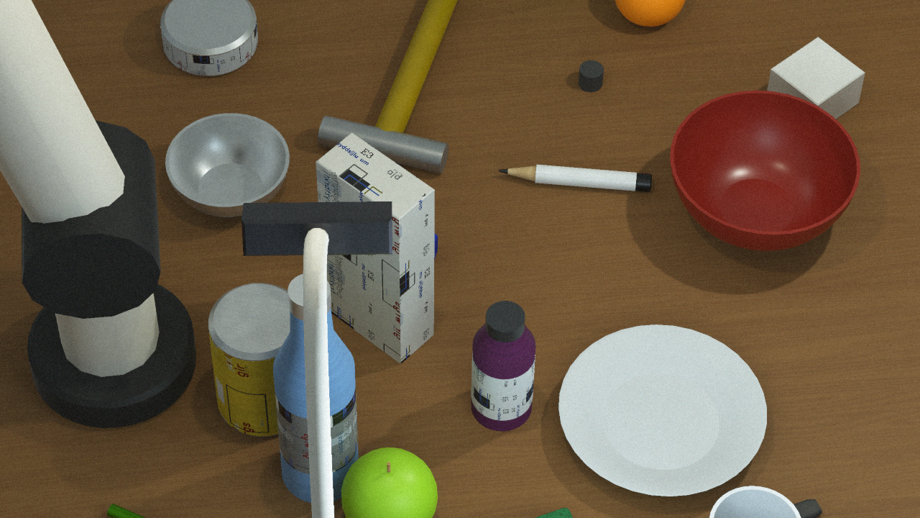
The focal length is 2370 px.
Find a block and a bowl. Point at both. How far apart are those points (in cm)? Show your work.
Block: at (819, 78), depth: about 205.5 cm
Bowl: at (227, 163), depth: about 203.5 cm
Offset in the image plane: about 51.8 cm
Depth offset = 205.5 - 203.5 = 2.0 cm
Distance = sqrt(offset in the image plane^2 + depth offset^2) = sqrt(51.8^2 + 2.0^2) = 51.8 cm
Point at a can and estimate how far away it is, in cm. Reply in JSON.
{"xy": [248, 355], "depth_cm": 178.0}
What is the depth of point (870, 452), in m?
1.86
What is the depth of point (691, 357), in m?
1.90
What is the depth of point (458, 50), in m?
2.13
